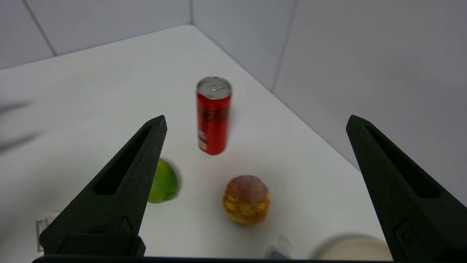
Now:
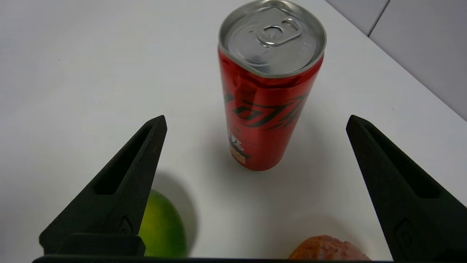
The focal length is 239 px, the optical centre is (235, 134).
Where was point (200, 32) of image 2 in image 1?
[180, 88]
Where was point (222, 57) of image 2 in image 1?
[198, 93]
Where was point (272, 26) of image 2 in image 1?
[214, 84]
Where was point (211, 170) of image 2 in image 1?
[188, 157]
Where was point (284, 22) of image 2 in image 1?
[218, 83]
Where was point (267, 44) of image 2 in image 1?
[212, 90]
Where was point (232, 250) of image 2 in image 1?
[200, 192]
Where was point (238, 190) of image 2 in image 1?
[203, 166]
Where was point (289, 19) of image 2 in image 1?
[220, 82]
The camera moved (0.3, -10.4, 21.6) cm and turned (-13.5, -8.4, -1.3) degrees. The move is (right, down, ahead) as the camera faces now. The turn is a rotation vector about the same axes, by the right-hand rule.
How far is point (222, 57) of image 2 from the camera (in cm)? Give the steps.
In image 1: (198, 93)
Lens distortion: small
Corrected for the turn = (198, 93) rotated by (13.5, 8.4, 1.3) degrees = (234, 32)
Parallax in y = 32 - 57 = -25 px
Pixels from centre = 32 - 134 = -102 px
Depth = (focal length × move down - pixels from centre × move ahead) / parallax = (239 × (-10.4) - (-102) × 21.6) / (-25) = (-2485.6 - (-2203.2)) / (-25) = -282.4 / (-25) = 11.3 cm
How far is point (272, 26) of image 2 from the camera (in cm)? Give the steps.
In image 1: (214, 84)
Lens distortion: small
Corrected for the turn = (214, 84) rotated by (13.5, 8.4, 1.3) degrees = (251, 21)
Parallax in x = 251 - 272 = -21 px
Pixels from centre = 251 - 235 = 16 px
Depth = (focal length × move right - pixels from centre × move ahead) / parallax = (239 × 0.3 - 16 × 21.6) / (-21) = (71.7 - 345.6) / (-21) = -273.9 / (-21) = 13.0 cm
